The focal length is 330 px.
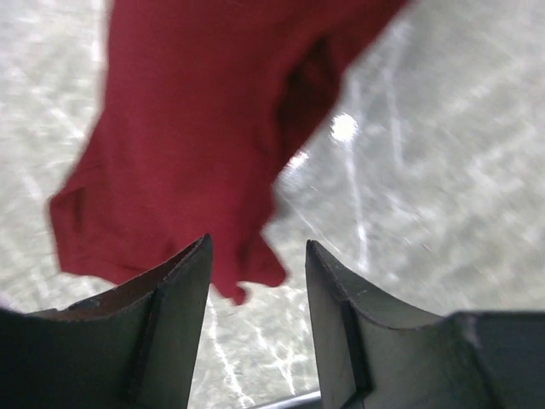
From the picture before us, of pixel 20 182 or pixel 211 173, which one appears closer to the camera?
pixel 211 173

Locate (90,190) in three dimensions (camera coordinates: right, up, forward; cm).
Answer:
(-12.9, 1.2, 23.7)

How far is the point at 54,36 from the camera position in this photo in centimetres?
19.3

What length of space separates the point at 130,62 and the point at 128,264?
0.515 feet

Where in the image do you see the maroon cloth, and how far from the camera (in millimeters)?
[196,128], 199 millimeters

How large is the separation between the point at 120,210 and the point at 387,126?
193 millimetres

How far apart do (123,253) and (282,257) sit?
4.97 inches

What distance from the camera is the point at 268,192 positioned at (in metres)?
0.223

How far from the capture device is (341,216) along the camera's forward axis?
23.5cm

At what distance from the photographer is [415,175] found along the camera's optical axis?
21.5 cm

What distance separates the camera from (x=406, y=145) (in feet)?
0.676

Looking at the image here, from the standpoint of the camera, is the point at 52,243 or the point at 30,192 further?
the point at 52,243

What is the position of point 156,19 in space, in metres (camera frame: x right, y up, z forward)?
(-0.059, 0.096, 0.170)

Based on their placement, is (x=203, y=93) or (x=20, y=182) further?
(x=20, y=182)

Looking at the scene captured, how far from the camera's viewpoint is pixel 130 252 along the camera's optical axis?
26.2cm

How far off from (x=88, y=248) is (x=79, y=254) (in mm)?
10

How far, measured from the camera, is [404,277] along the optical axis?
25.7 cm

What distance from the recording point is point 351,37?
17.3 cm
